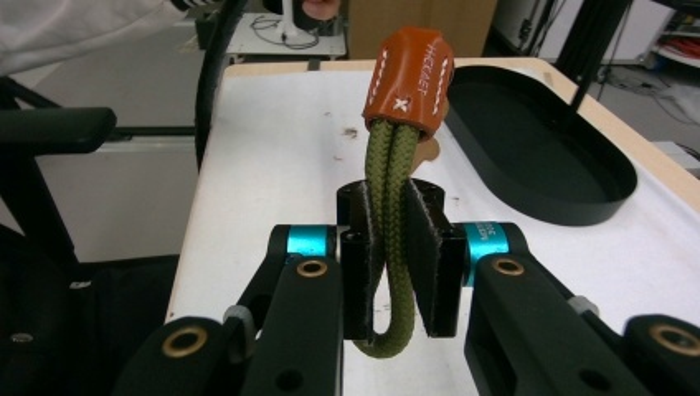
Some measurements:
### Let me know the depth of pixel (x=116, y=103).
About 176.1 centimetres

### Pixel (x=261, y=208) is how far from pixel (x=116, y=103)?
About 183.4 centimetres

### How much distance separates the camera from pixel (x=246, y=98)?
About 50.8 centimetres

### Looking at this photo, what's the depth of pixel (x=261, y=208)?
About 34.8 centimetres

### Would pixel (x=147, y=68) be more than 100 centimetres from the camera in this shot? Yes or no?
Yes

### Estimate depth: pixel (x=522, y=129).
About 47.0 centimetres

